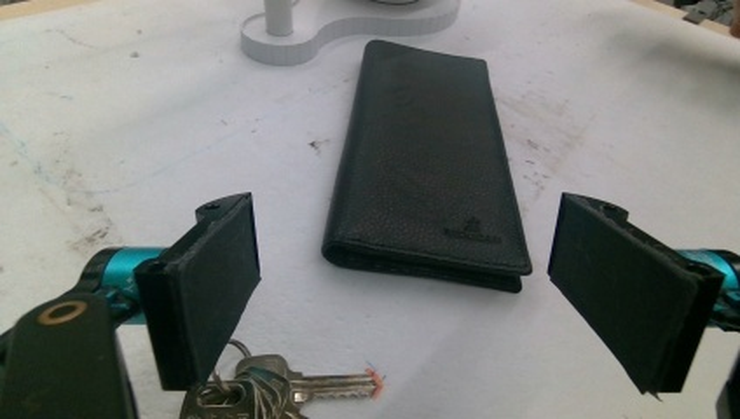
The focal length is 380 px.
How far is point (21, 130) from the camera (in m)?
0.208
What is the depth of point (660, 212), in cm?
22.9
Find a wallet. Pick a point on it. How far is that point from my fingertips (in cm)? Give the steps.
Where the fingertips would meet: at (402, 234), depth ~ 11.4 cm
Wallet: at (428, 164), depth ~ 20.2 cm
Ahead = object depth - fingertip depth = 20.2 - 11.4 = 8.8 cm
Right of the fingertips ~ 2.1 cm
Down from the fingertips ~ -3.1 cm
Distance = sqrt(ahead**2 + right**2 + down**2) = sqrt(8.8**2 + 2.1**2 + (-3.1)**2) = 9.6 cm
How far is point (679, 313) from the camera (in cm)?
6.5
